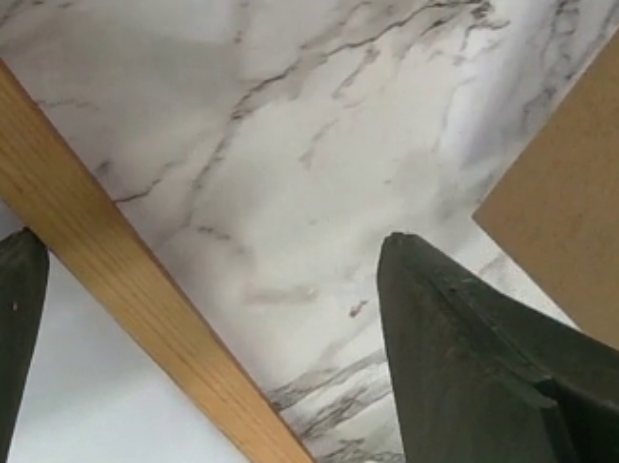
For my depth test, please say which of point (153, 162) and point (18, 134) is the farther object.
Measured from the camera, the farther of point (153, 162) and point (18, 134) is point (153, 162).
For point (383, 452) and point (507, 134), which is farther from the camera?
Of point (383, 452) and point (507, 134), the camera is farther from point (383, 452).
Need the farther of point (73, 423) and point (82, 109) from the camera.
Out of point (73, 423) and point (82, 109), the one further from the camera is point (73, 423).
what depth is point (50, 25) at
From the look of it, point (50, 25) is 13.5 cm from the camera.
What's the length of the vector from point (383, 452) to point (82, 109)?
The distance separating point (383, 452) and point (82, 109) is roughly 20.1 cm.
